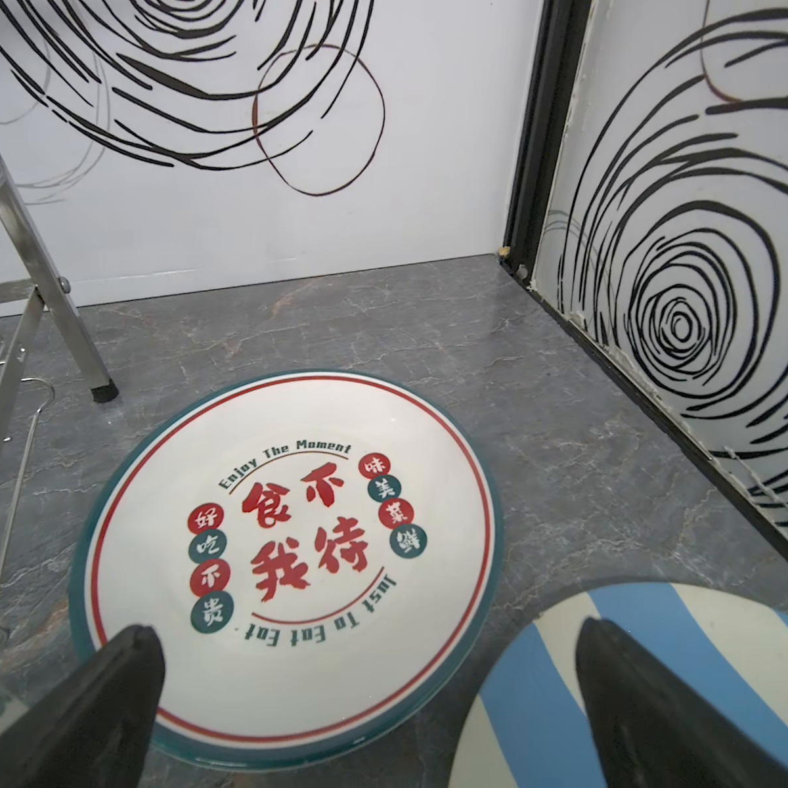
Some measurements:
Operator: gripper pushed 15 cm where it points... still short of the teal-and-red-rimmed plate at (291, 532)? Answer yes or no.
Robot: No
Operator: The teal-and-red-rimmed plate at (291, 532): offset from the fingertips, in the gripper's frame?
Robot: Left 3.6 cm, down 7.4 cm, forward 11.0 cm
